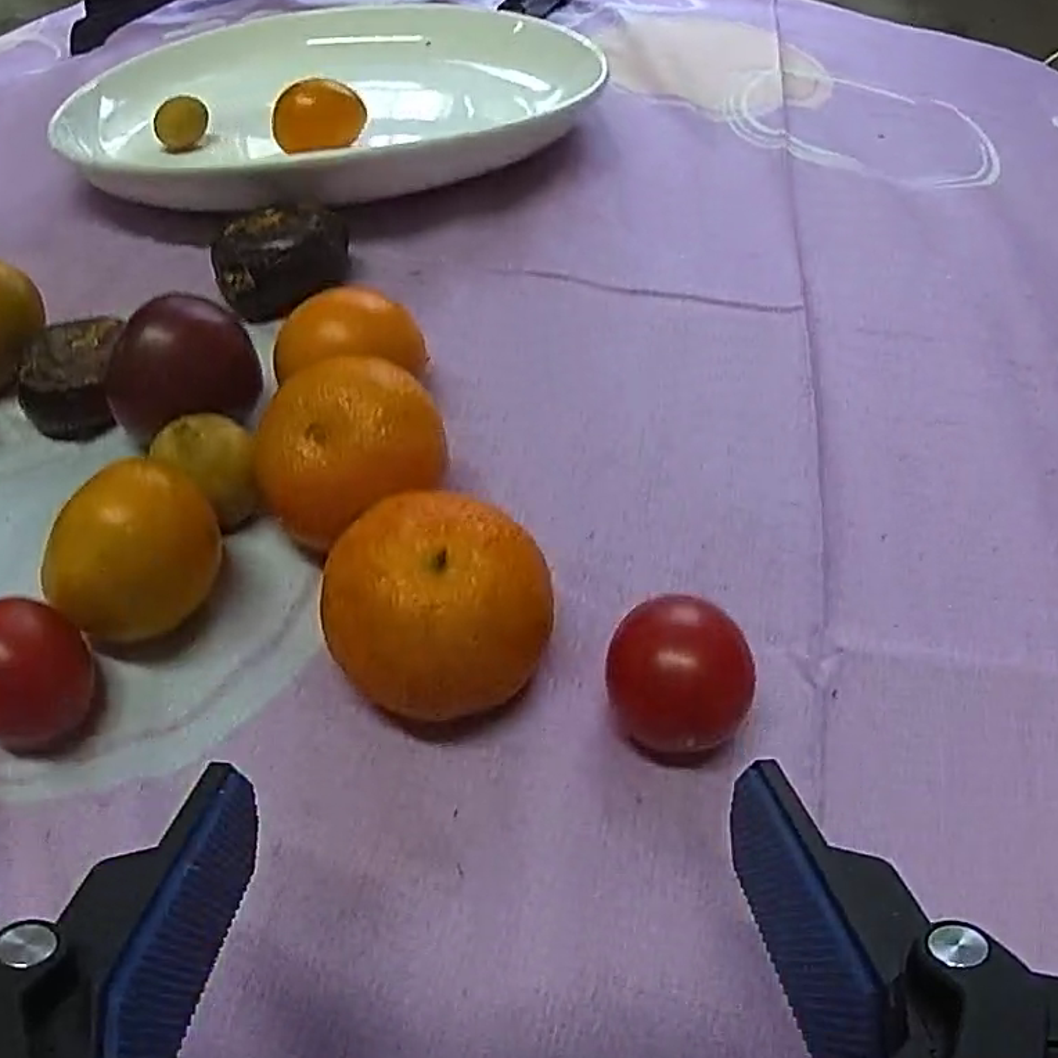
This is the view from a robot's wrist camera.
direct distance the red tomato at (680, 661)–the orange fruit at (434, 585) = 4.6 centimeters
object width the orange fruit at (434, 585) = 4.3 centimeters
the red tomato at (680, 661) width estimate = 2.7 centimeters
